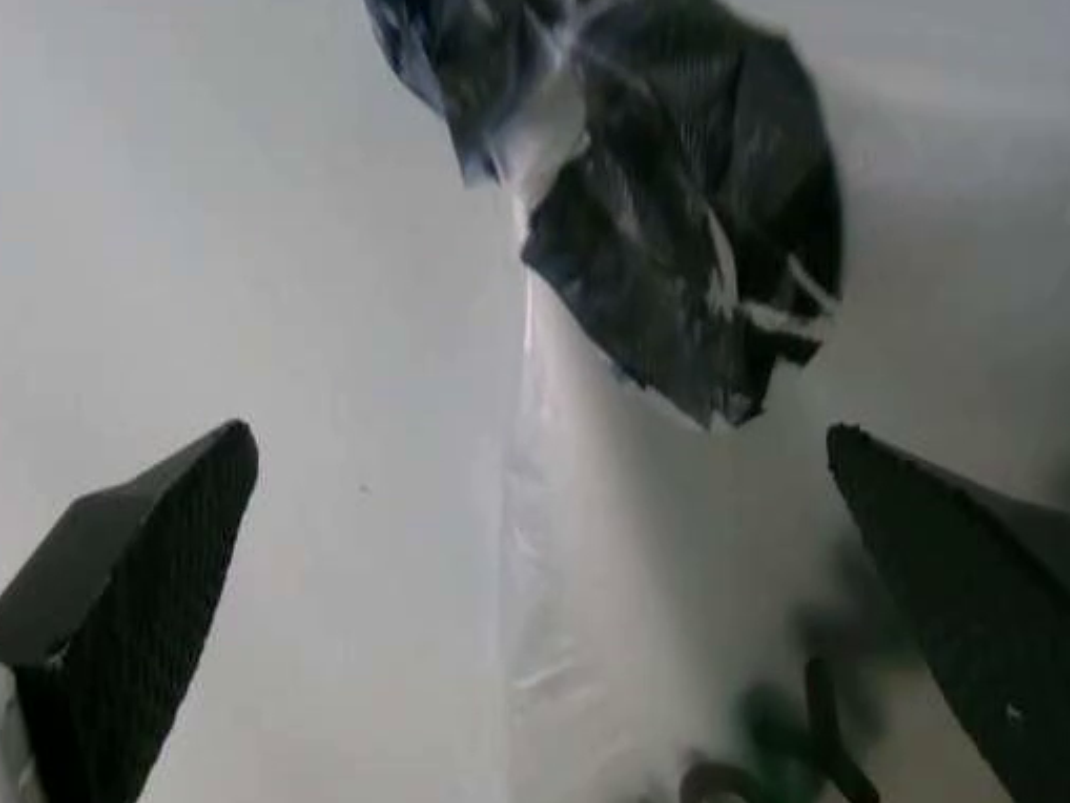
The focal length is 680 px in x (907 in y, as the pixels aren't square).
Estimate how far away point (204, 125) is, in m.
0.214
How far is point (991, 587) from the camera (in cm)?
8.5
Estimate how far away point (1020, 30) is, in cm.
11.9
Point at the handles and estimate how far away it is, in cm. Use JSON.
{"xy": [684, 177], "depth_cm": 12.0}
